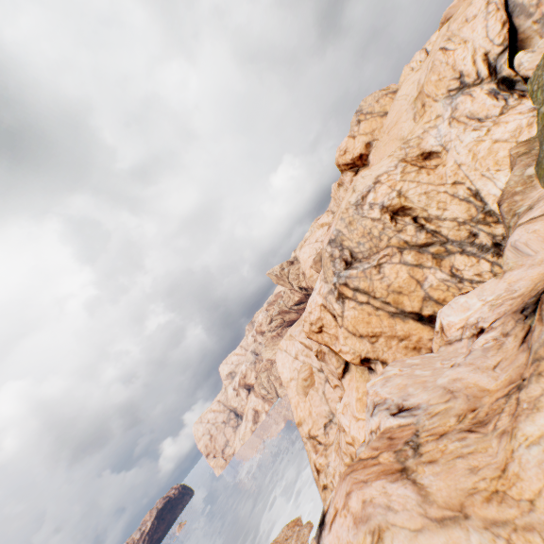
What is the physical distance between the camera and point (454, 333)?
17.0m

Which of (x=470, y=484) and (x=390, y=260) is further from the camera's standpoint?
(x=390, y=260)

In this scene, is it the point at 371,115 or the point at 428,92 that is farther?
the point at 371,115

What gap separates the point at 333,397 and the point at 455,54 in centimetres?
4583

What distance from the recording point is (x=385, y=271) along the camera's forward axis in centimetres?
2629

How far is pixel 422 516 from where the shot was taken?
306 inches

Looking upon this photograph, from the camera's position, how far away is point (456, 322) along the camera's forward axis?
56.8ft

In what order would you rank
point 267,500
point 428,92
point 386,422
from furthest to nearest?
point 267,500, point 428,92, point 386,422

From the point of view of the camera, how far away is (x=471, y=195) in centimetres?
2453

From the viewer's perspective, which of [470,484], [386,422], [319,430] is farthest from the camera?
[319,430]

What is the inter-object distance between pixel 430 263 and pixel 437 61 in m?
18.7

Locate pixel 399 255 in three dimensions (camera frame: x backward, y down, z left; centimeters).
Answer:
(-2568, -144, -1093)

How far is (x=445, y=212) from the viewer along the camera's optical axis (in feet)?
82.0

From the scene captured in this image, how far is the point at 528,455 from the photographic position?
296 inches

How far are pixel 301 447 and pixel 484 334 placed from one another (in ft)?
234

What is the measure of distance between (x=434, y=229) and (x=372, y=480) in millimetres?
20846

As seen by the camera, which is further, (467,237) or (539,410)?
(467,237)

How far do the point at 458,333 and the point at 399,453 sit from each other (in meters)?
9.27

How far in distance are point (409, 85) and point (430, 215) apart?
1934 cm

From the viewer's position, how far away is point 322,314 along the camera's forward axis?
33.4m

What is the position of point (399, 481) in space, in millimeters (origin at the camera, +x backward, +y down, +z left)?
(-9098, 6120, -3759)

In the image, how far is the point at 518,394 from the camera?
29.4 feet

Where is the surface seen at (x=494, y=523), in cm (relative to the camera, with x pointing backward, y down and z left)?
(-689, 554, -493)
